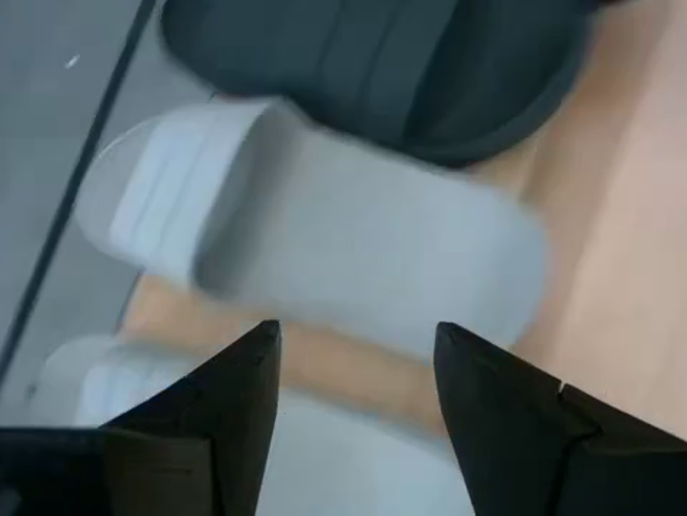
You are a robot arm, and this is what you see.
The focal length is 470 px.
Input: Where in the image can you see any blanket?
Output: Not in the image.
